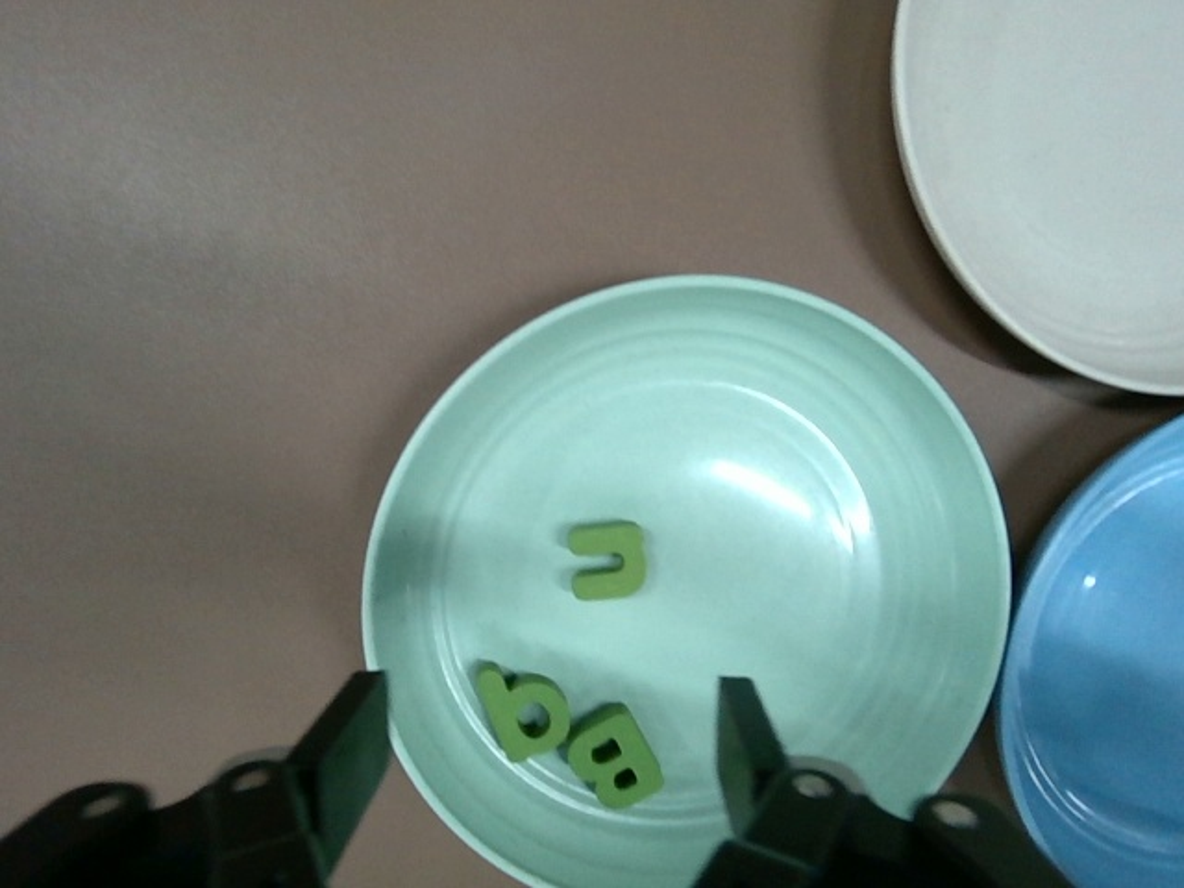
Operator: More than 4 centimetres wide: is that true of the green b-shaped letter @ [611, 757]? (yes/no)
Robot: no
